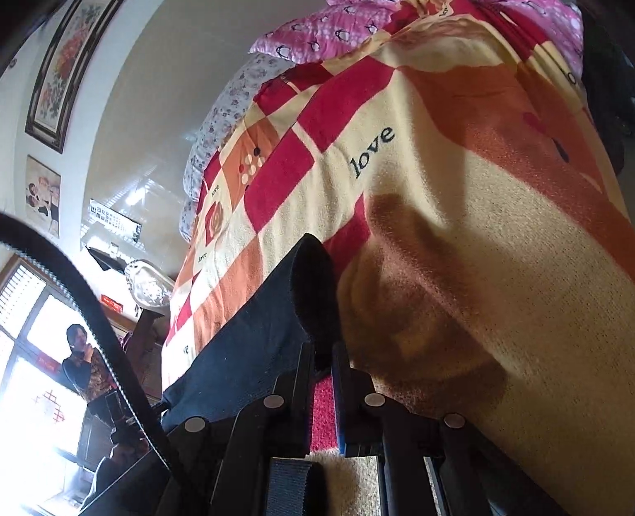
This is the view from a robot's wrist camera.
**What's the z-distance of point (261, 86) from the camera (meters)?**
0.737m

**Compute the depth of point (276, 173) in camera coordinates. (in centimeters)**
29.8cm

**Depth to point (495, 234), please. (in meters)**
0.085m

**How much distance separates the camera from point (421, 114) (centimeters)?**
15.2cm

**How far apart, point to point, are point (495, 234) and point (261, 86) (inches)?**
36.3in

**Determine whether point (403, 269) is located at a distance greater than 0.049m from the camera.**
Yes

